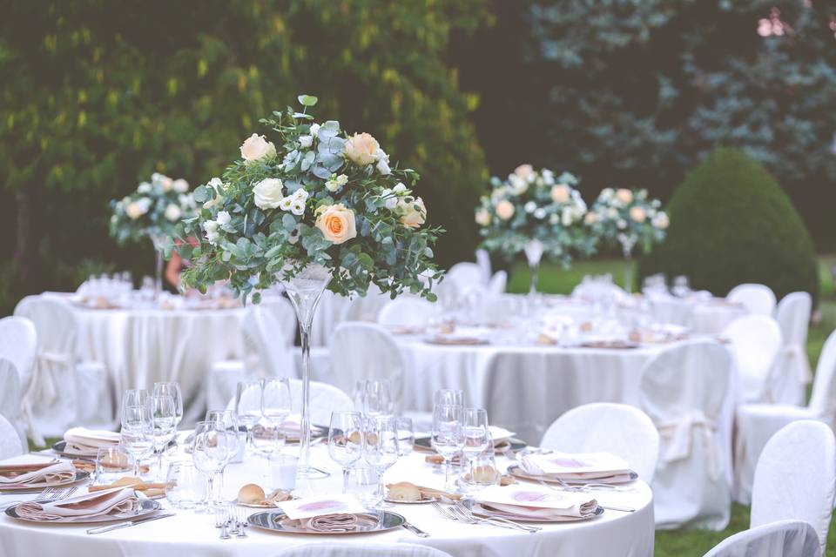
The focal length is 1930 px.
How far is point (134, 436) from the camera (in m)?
5.191
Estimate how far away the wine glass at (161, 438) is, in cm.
528.9
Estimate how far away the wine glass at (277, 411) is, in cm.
548.7
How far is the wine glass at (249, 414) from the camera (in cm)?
576.9
